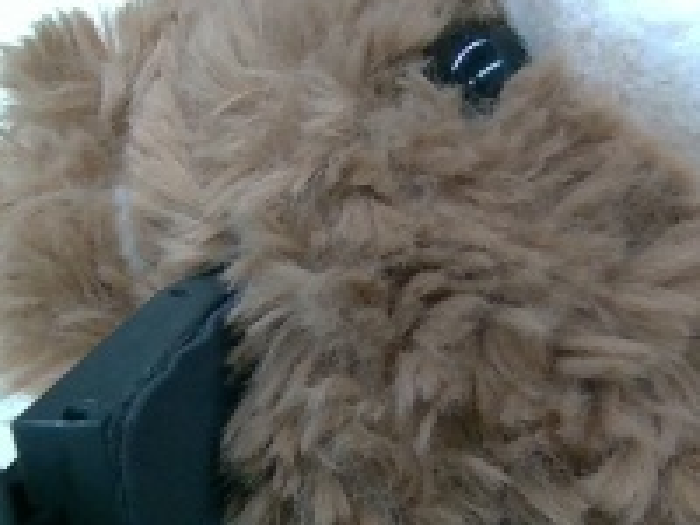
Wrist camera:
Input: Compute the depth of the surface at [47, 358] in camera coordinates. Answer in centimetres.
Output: 10.4
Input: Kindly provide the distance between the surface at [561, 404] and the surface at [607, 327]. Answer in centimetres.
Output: 0.8
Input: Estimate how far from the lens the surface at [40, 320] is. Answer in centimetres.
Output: 10.3
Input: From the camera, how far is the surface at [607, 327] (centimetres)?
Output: 6.7
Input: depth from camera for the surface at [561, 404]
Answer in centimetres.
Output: 6.9
